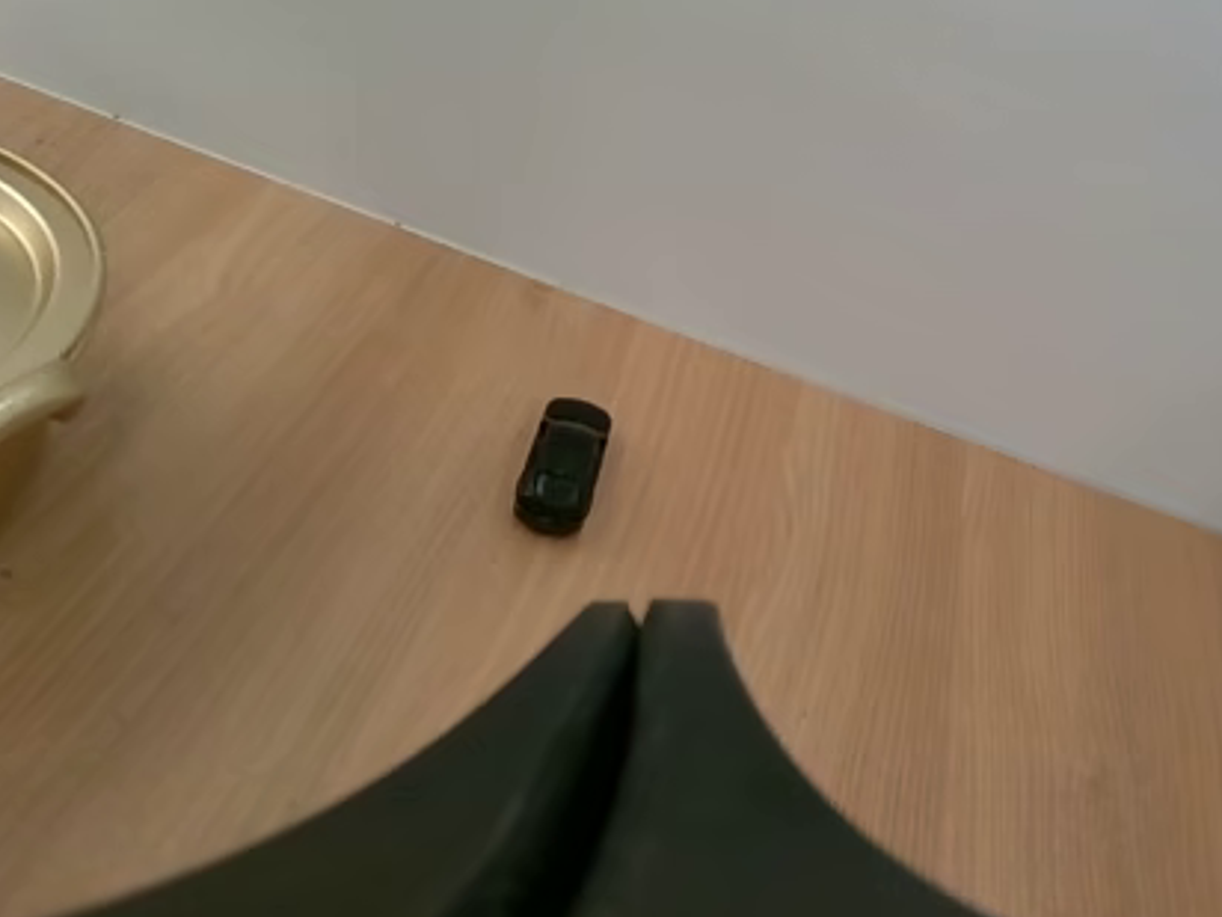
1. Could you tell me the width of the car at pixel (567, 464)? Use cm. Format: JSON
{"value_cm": 2.7}
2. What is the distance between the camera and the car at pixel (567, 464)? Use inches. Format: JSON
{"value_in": 16.8}
